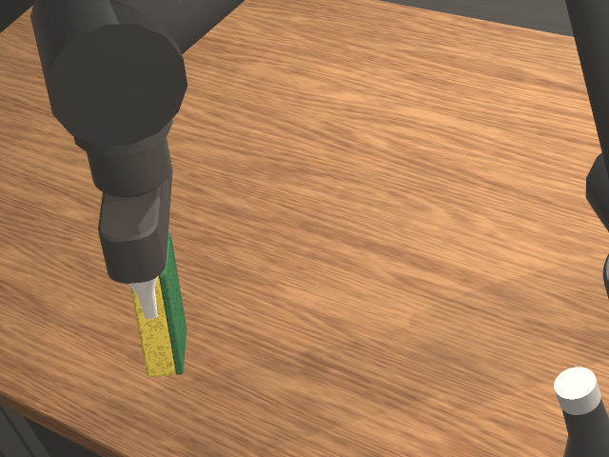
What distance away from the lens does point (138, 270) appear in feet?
3.881

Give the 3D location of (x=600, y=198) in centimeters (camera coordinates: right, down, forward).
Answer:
(26.5, -2.7, 139.0)

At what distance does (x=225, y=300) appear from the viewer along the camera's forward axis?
1.646m

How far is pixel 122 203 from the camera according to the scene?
119.8 cm

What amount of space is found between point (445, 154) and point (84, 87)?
0.679 meters

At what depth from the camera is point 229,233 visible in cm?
172.8

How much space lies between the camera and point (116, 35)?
42.83 inches

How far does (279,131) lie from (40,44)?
72.4cm

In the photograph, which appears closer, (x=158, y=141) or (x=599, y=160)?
(x=158, y=141)

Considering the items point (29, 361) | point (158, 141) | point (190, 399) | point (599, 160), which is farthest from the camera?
point (29, 361)

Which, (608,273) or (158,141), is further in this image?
(608,273)

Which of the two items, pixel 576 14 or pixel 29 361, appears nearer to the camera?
pixel 576 14

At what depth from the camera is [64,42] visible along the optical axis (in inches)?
42.93

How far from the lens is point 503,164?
5.459 feet

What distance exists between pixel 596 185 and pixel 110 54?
0.509 meters

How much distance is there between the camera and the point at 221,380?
155.8 centimetres

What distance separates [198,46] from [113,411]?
63.5cm

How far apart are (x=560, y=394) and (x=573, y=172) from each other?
1.849 feet

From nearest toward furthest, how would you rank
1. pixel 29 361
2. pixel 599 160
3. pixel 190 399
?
pixel 599 160
pixel 190 399
pixel 29 361

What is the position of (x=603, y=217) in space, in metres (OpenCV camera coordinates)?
(0.268, -0.010, 1.394)

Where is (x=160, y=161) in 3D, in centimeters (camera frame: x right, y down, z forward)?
(-11.1, -5.2, 119.8)

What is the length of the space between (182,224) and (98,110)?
0.655 metres

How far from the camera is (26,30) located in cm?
222.6
